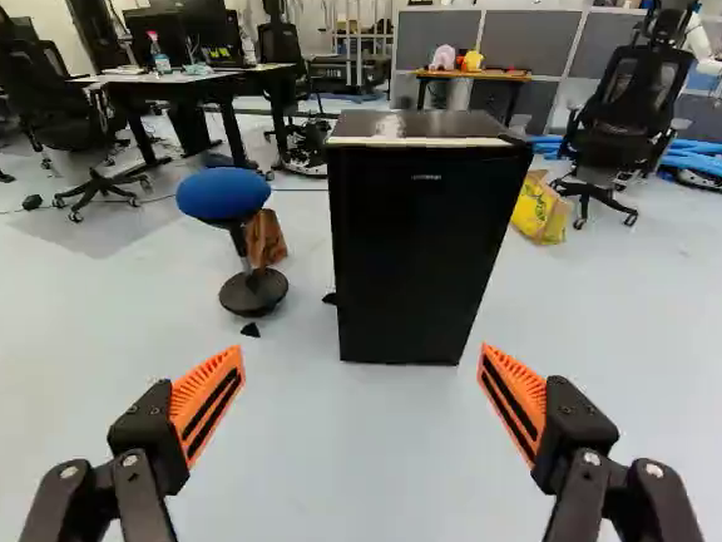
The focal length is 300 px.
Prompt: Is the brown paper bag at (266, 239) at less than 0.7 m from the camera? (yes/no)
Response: No

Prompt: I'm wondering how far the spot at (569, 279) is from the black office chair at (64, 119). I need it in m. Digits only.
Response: 3.07

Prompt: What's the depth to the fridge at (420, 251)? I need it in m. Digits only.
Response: 0.81

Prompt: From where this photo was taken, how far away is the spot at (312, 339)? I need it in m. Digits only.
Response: 1.21

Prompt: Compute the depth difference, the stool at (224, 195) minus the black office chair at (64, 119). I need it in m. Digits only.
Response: -0.85

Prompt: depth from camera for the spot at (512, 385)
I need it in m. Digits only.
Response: 0.14

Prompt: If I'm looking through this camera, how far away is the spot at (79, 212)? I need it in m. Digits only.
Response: 2.13

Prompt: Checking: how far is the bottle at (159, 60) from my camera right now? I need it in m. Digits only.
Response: 1.76

